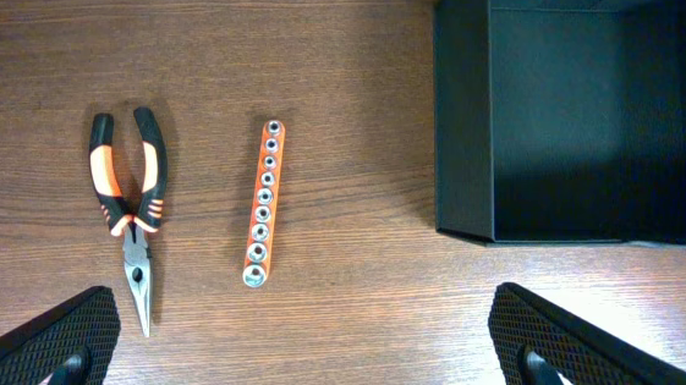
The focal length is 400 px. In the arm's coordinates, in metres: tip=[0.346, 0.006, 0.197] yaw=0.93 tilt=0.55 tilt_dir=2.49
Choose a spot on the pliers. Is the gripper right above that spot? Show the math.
Pliers: at (127, 224)
Where the gripper would land: (303, 236)
Offset right in the picture: about -0.127 m
Offset up in the picture: about 0.009 m
Picture right, in the arm's axes = (cos(yaw), sin(yaw)) = (cos(0.93), sin(0.93)) = (0.598, 0.802)
Picture up, in the arm's axes = (-sin(yaw), cos(yaw)) = (-0.802, 0.598)
Move = offset right * picture right + offset up * picture up = -0.127 * (0.598, 0.802) + 0.009 * (-0.802, 0.598) = (-0.083, -0.096) m
Target = tip + move = (0.346, 0.006) + (-0.083, -0.096) = (0.263, -0.090) m
Length of the move = sqrt((-0.083)^2 + (-0.096)^2) = 0.127 m
Lined up (within 0.02 m)? 0.127 >= 0.02, so no
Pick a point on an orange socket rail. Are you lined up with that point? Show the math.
Orange socket rail: at (272, 147)
Where the gripper would land: (303, 236)
Offset right in the picture: about -0.024 m
Offset up in the picture: about 0.066 m
Picture right, in the arm's axes = (cos(yaw), sin(yaw)) = (cos(0.93), sin(0.93)) = (0.598, 0.802)
Picture up, in the arm's axes = (-sin(yaw), cos(yaw)) = (-0.802, 0.598)
Move = offset right * picture right + offset up * picture up = -0.024 * (0.598, 0.802) + 0.066 * (-0.802, 0.598) = (-0.067, 0.020) m
Target = tip + move = (0.346, 0.006) + (-0.067, 0.020) = (0.279, 0.026) m
Length of the move = sqrt((-0.067)^2 + 0.020^2) = 0.070 m
Lined up (within 0.02 m)? 0.070 >= 0.02, so no
